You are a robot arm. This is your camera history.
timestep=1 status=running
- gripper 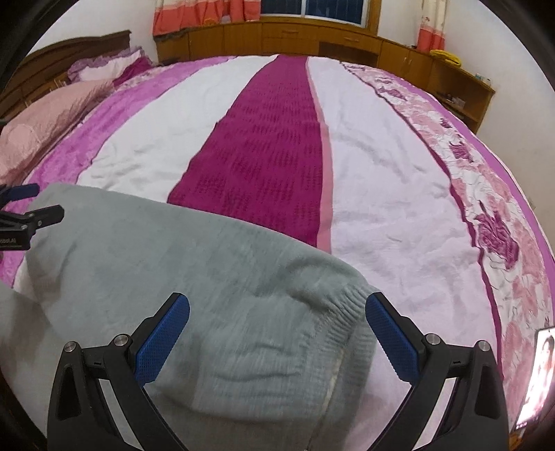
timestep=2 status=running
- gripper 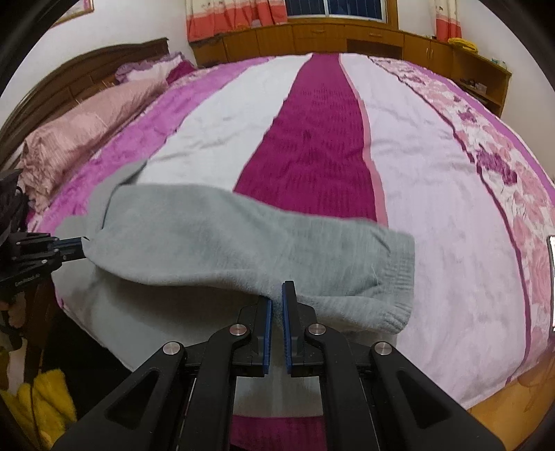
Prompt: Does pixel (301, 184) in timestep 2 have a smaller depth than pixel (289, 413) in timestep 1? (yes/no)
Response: No.

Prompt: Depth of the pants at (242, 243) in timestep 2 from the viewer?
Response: 15.2 cm.

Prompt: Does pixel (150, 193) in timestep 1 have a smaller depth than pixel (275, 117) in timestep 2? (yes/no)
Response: Yes.

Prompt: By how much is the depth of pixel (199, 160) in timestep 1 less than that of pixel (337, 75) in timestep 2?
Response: 32.0 cm.

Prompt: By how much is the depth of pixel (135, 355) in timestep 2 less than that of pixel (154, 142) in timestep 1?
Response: 15.4 cm.

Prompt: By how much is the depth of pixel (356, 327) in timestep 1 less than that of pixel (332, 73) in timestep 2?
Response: 47.3 cm.

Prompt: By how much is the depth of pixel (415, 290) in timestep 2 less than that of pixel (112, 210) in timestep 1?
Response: 5.4 cm.

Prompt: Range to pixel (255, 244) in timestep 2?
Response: 15.4 cm.

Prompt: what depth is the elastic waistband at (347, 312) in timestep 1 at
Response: 13.4 cm.

